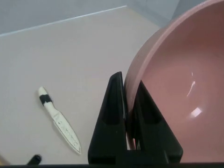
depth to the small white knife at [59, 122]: 36 cm
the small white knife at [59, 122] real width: 3 cm
